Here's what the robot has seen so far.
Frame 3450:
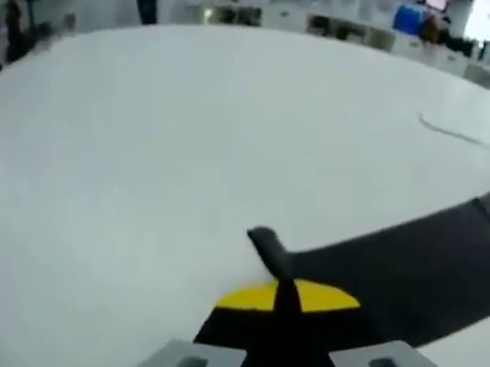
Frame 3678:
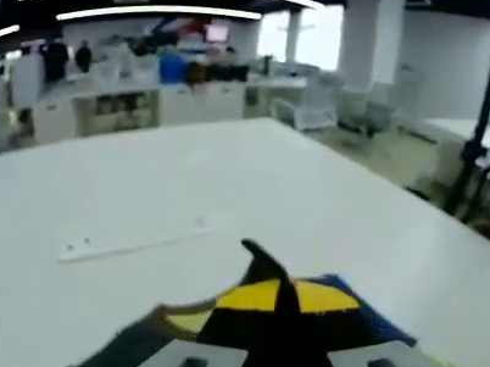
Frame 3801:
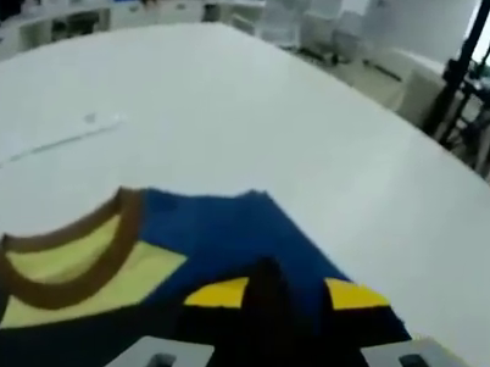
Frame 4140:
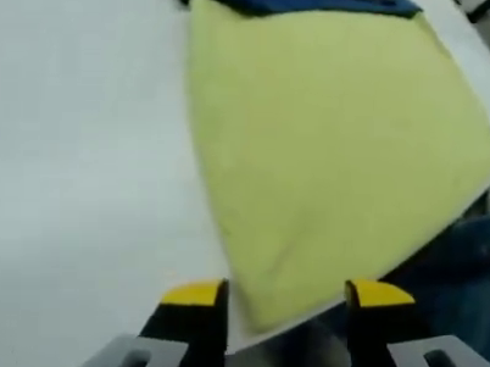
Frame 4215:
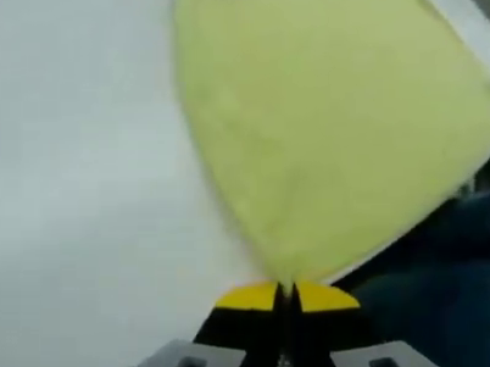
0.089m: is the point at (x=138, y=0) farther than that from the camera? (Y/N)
Y.

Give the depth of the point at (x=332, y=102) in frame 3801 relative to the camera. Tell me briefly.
0.40m.

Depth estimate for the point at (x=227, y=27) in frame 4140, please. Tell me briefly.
0.17m or so.

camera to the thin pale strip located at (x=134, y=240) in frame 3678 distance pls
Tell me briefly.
Looks like 0.38m.

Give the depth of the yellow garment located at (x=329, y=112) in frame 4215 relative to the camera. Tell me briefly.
About 0.15m.

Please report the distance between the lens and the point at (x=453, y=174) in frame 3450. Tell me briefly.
0.26m.

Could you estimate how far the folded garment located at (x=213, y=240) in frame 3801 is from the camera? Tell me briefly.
Around 0.18m.

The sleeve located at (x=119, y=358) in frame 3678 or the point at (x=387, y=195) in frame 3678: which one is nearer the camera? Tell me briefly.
Going with the sleeve located at (x=119, y=358) in frame 3678.

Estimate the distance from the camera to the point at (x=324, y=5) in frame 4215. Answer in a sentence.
The point at (x=324, y=5) in frame 4215 sits about 0.18m away.

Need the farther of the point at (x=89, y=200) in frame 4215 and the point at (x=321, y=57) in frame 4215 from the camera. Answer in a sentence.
The point at (x=321, y=57) in frame 4215, it's more distant.

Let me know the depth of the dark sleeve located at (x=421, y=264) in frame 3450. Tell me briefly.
Close to 0.17m.

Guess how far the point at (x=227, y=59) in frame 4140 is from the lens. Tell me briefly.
Somewhere near 0.16m.

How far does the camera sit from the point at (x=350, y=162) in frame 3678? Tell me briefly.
0.70m from the camera.

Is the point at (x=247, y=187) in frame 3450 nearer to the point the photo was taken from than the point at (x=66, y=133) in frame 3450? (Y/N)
Y.

